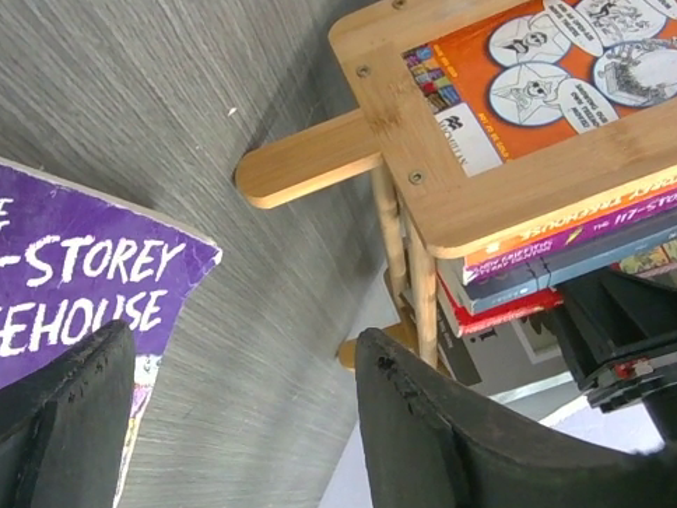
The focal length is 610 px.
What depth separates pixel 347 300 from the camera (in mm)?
580

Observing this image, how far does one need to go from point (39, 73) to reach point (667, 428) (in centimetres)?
37.2

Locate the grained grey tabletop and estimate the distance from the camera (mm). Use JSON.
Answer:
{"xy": [80, 48], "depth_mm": 183}

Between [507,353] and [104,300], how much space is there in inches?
14.84

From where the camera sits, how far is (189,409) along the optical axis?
34.7 centimetres

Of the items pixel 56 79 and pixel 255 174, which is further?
pixel 255 174

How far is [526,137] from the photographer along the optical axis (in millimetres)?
294

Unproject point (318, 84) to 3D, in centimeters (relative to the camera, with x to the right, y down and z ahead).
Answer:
(-1.3, -9.8, 35.4)

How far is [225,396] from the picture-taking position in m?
0.39

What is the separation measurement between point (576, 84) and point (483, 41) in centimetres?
5.3

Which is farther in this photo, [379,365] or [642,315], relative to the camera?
[642,315]

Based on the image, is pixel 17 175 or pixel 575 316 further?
pixel 575 316

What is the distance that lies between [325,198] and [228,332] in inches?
4.88

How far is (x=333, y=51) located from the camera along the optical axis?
32.3cm

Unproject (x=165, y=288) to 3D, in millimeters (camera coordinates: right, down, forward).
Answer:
(-66, 13, 225)

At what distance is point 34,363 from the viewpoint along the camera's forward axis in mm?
176

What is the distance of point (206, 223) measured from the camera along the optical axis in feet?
0.96

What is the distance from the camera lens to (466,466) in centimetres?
7.3
